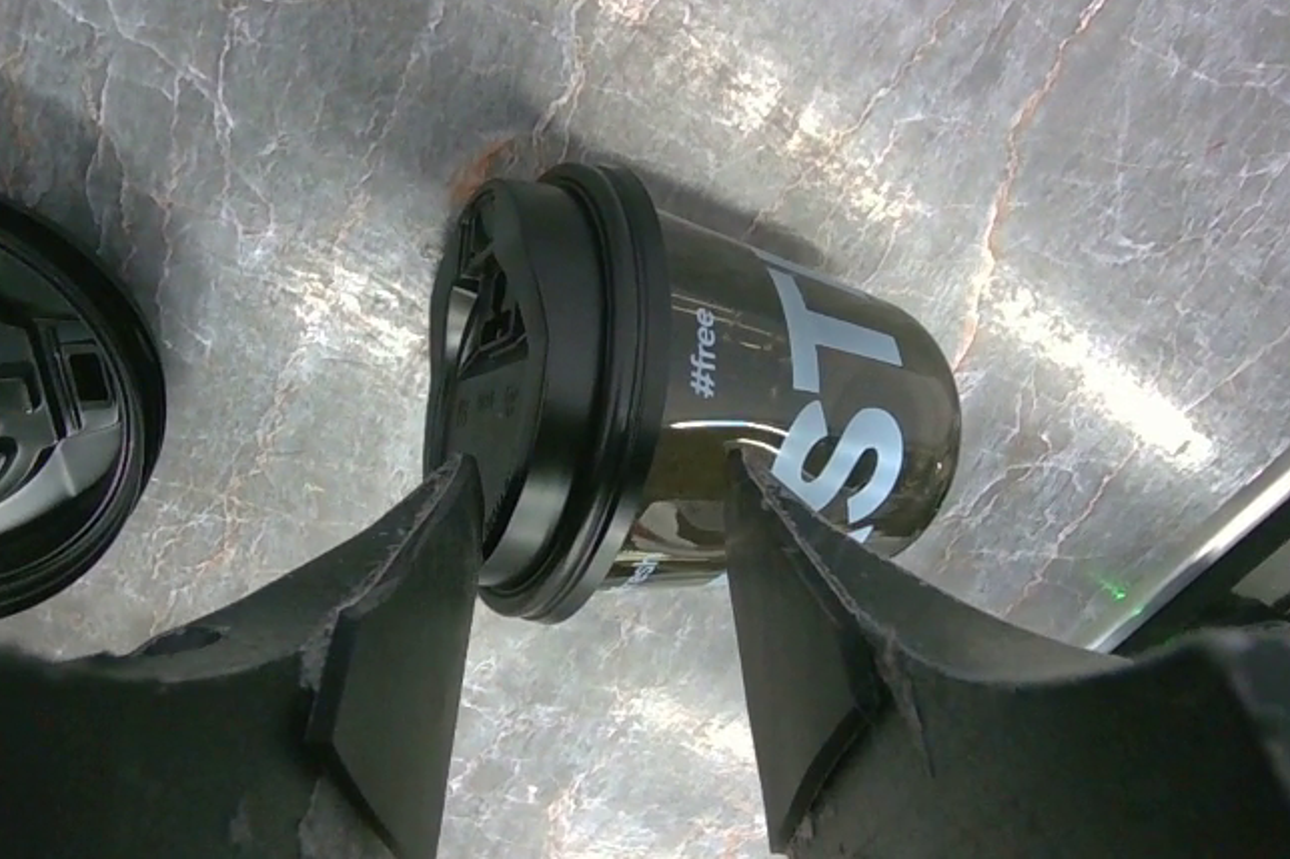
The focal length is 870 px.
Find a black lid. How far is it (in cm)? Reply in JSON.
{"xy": [553, 279], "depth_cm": 14.4}
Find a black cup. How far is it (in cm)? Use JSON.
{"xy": [641, 347], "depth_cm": 14.1}
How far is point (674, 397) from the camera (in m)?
0.14
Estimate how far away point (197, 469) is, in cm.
22.0
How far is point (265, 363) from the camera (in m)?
0.21
